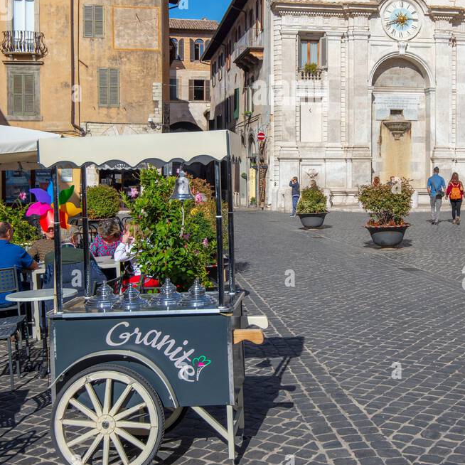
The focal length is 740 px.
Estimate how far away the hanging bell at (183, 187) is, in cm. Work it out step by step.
Edge pixels: (181, 168), (181, 202)
Actual size ≈ 30.3 cm
Apparent size = 202 - 168 = 34 px
Depth = focal length · actual size / apparent size = 740 · 30.3 / 34 = 659.5 cm
